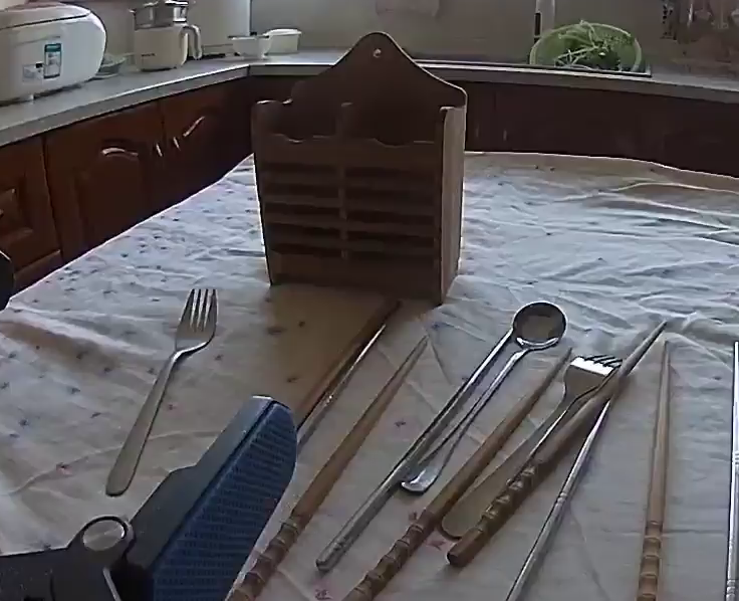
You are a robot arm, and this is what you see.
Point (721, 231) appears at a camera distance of 52.0 cm.
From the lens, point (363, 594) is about 22.4 cm away.
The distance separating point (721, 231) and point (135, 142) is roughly 121.2 cm.
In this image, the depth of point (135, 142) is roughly 130.6 cm.
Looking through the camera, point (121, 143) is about 127.3 cm away.
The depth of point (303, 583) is 23.4 cm.
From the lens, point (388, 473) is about 29.0 cm away.
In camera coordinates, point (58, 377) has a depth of 37.1 cm.
